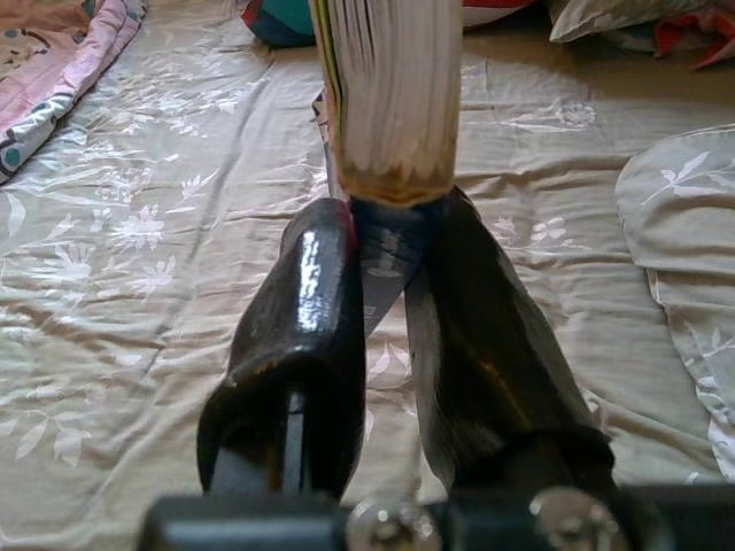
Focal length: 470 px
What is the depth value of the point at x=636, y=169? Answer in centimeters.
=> 52.3 cm
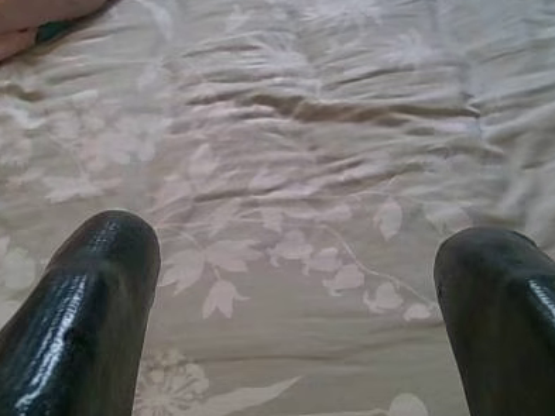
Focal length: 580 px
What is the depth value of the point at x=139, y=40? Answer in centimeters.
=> 62.1 cm
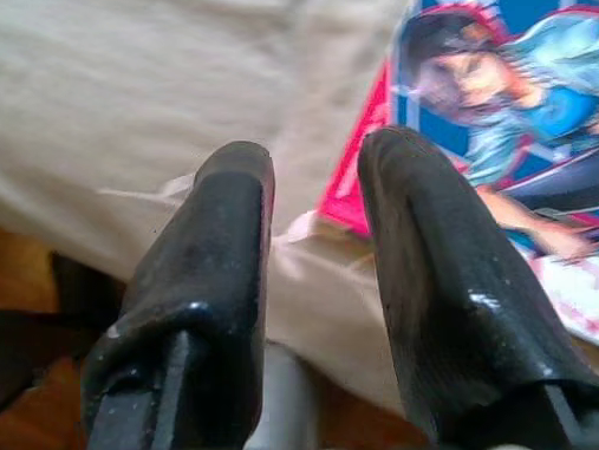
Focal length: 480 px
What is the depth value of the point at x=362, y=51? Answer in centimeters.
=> 22.8 cm
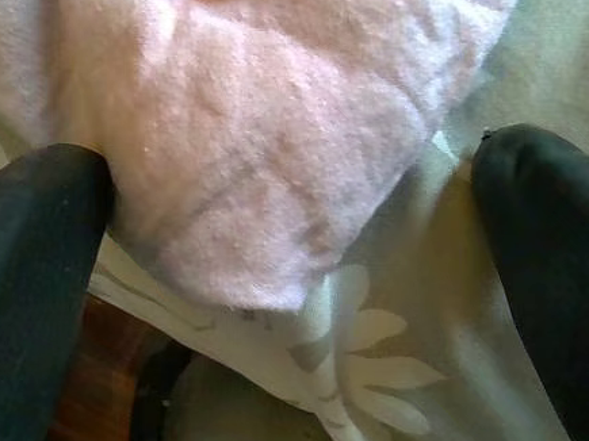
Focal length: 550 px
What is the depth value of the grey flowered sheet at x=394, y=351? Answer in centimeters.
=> 12.3 cm
